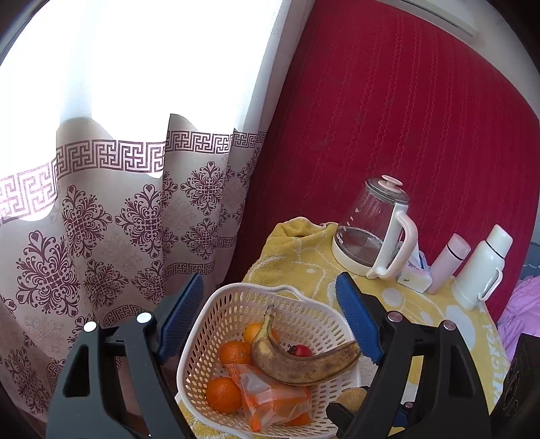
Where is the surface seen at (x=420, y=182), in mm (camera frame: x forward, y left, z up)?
(689, -643, 163)

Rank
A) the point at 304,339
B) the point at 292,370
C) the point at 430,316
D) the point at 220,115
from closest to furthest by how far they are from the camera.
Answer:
the point at 292,370 < the point at 304,339 < the point at 430,316 < the point at 220,115

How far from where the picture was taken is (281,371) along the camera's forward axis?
0.501ft

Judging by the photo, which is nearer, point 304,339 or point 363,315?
point 363,315

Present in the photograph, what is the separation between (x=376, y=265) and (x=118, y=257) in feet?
1.71

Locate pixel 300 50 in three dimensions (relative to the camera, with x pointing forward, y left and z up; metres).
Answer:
(0.726, -0.155, 0.809)

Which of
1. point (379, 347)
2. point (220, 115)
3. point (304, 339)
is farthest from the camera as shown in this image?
point (220, 115)

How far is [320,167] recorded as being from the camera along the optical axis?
0.82m

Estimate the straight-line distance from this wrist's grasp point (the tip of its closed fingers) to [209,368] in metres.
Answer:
0.13

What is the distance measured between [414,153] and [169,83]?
0.88 meters

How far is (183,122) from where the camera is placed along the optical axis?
0.41 m

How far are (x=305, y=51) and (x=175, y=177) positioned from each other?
2.737 feet

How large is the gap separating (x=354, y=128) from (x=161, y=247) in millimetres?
802

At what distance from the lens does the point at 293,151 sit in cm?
84.2

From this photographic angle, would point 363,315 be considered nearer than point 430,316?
Yes

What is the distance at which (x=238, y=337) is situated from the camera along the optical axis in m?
0.23

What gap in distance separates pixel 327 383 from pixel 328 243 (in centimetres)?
32.8

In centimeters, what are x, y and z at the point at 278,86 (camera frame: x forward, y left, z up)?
(73.9, -4.7, 56.6)

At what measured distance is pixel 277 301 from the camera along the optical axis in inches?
9.12

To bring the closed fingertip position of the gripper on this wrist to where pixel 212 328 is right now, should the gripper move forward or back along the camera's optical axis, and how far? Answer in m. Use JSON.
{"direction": "forward", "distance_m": 0.065}

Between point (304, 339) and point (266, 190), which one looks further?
point (266, 190)

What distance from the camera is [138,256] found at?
1.127ft

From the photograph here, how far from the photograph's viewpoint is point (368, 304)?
85mm

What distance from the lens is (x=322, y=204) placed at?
0.85 m

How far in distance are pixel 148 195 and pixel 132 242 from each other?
0.337 ft

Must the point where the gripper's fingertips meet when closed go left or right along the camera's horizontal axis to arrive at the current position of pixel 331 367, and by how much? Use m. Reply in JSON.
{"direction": "right", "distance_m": 0.058}

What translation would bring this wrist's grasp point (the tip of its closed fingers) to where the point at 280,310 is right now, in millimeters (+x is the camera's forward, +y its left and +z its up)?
(101, -16, -71)
